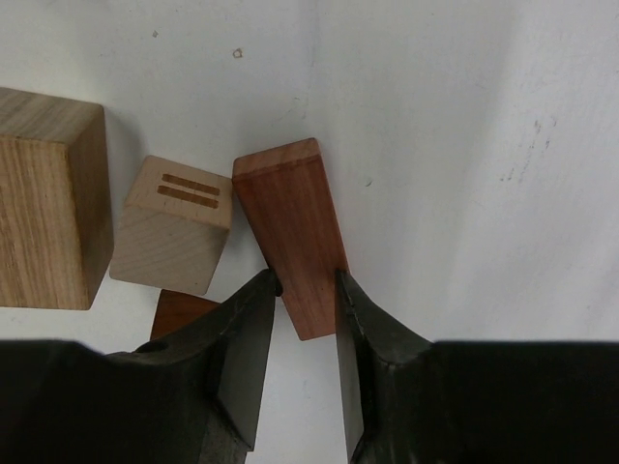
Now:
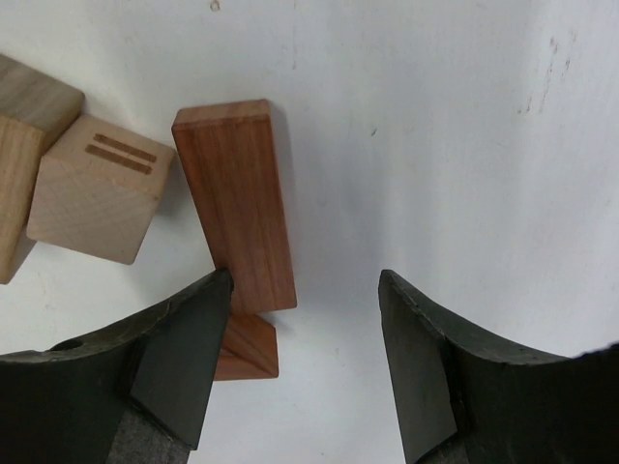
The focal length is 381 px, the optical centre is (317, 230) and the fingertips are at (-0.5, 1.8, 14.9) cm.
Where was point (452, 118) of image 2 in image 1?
[442, 178]
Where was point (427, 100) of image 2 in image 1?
[421, 160]
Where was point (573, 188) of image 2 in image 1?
[540, 250]
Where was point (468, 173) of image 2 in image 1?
[450, 228]
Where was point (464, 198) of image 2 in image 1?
[444, 250]
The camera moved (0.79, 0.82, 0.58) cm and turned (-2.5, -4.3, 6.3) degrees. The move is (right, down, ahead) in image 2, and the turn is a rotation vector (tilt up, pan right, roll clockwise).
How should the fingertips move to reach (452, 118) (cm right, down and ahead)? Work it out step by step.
Same point in image 1: (442, 178)
Lens distortion: small
Corrected for the turn = (442, 178) rotated by (2.5, 4.3, -6.3) degrees = (468, 144)
Shift in y = 144 - 118 = 26 px
Pixels from centre = 144 - 230 = -86 px
Depth = (focal length * move down - pixels from centre * move ahead) / shift = (381 * 0.82 - (-86) * 0.58) / 26 = (312.42 - (-49.88)) / 26 = 362.3 / 26 = 13.9 cm
Right of the camera = (x - centre x) * depth / focal length = (452 - 317) * 13.9 / 381 = 4.9 cm
Down from the camera = (y - centre y) * depth / focal length = (118 - 230) * 13.9 / 381 = -4.1 cm
From the fingertips = (right, down, depth) - fingertips = (4.9, -4.1, 13.9) - (-0.5, 1.8, 14.9) = (5.4, -5.9, -1.0) cm
If I closed now, would that point be between the fingertips? no
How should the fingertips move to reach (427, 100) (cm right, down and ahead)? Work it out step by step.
Same point in image 1: (421, 160)
Lens distortion: small
Corrected for the turn = (421, 160) rotated by (2.5, 4.3, -6.3) degrees = (444, 128)
Shift in y = 128 - 100 = 28 px
Pixels from centre = 128 - 230 = -102 px
Depth = (focal length * move down - pixels from centre * move ahead) / shift = (381 * 0.82 - (-102) * 0.58) / 28 = (312.42 - (-59.16)) / 28 = 371.58 / 28 = 13.3 cm
Right of the camera = (x - centre x) * depth / focal length = (427 - 317) * 13.3 / 381 = 3.8 cm
Down from the camera = (y - centre y) * depth / focal length = (100 - 230) * 13.3 / 381 = -4.5 cm
From the fingertips = (right, down, depth) - fingertips = (3.8, -4.5, 13.3) - (-0.5, 1.8, 14.9) = (4.3, -6.3, -1.6) cm
If I closed now, would that point be between the fingertips? no
